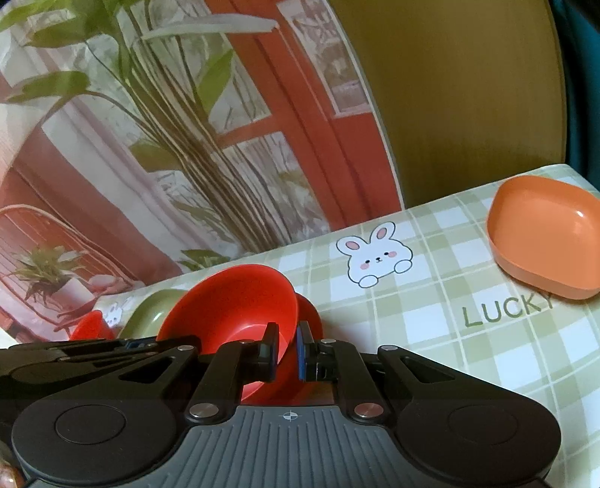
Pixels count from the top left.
For this image, determine the depth of the spot at pixel (86, 305). Answer in cm. Reply in plain English.

From the lens, the spot at pixel (86, 305) is about 56.4 cm away.

When you look at this photo, can you tell me which of the two, the spot at pixel (125, 277) or the spot at pixel (183, 355), is positioned farther away from the camera that took it? Reply in plain English.

In this photo, of the spot at pixel (125, 277) and the spot at pixel (183, 355), the more distant one is the spot at pixel (125, 277).

Give me the range from the camera to the spot at pixel (453, 163). Answer in cm. Reply in plain English.

In this image, the depth of the spot at pixel (453, 163) is roughly 33.2 cm.

Which of the spot at pixel (179, 333) and the spot at pixel (495, 160) is at the front, depth-wise? Reply in plain English.

The spot at pixel (179, 333) and the spot at pixel (495, 160) differ in depth, and the closer of them is the spot at pixel (179, 333).

